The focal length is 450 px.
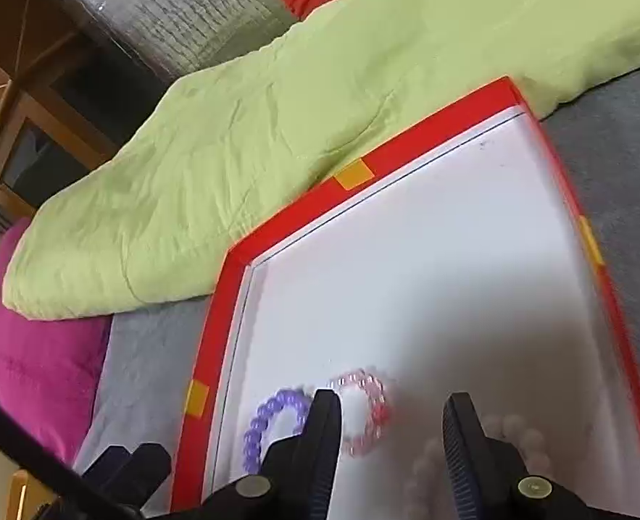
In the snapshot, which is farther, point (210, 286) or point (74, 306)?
point (74, 306)

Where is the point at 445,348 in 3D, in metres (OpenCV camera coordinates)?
(0.058, 0.042, 0.200)

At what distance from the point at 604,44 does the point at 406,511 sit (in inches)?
10.98

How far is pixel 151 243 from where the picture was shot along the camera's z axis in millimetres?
406

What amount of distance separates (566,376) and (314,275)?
0.192 meters

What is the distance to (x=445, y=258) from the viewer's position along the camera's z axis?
233 millimetres

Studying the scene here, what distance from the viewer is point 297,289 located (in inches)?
12.58

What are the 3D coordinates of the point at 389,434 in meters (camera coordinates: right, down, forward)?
(0.031, 0.081, 0.194)

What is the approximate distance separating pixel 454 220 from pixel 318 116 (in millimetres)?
142

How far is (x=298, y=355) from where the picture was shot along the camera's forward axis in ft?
0.913

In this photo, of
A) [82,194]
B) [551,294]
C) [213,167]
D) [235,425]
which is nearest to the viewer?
[551,294]

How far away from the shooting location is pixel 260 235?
366mm

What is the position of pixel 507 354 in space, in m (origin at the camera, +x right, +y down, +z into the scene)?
(0.079, 0.040, 0.175)

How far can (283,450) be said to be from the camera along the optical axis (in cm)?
9.8

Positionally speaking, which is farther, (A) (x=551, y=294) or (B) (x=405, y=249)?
(B) (x=405, y=249)

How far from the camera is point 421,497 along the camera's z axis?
163 millimetres

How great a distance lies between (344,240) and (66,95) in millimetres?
853

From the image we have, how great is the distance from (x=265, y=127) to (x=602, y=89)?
0.258 meters

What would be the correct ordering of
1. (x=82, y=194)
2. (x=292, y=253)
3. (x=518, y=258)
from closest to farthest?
1. (x=518, y=258)
2. (x=292, y=253)
3. (x=82, y=194)

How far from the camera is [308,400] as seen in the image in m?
0.240

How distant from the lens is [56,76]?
31.57 inches

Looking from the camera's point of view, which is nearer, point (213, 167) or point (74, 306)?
point (213, 167)

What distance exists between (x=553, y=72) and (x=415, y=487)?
0.805ft
